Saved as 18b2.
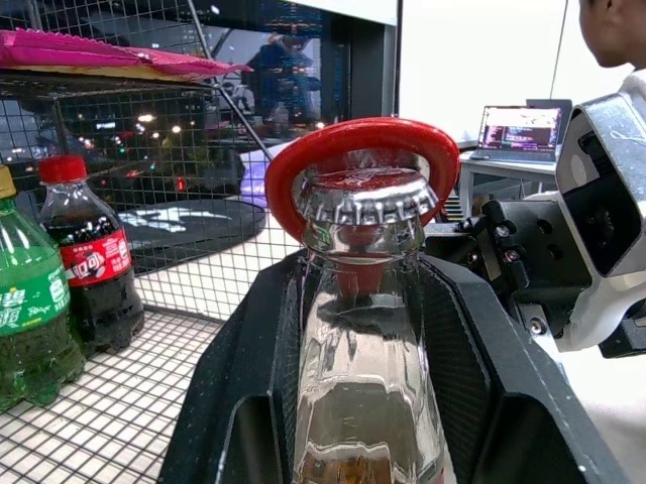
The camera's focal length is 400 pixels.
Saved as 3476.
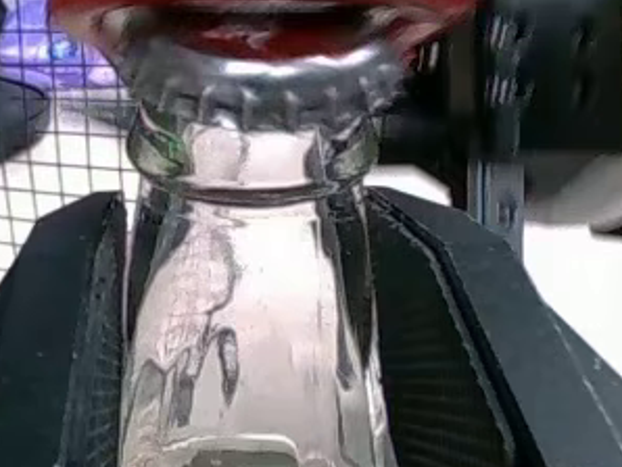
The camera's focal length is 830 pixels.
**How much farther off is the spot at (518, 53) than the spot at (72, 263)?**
0.074 m

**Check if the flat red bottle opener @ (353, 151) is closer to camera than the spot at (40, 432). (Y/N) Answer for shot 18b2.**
Y

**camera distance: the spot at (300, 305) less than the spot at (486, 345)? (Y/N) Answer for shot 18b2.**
N

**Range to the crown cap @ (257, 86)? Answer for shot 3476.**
0.072 m

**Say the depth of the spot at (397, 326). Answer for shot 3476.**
0.087 m

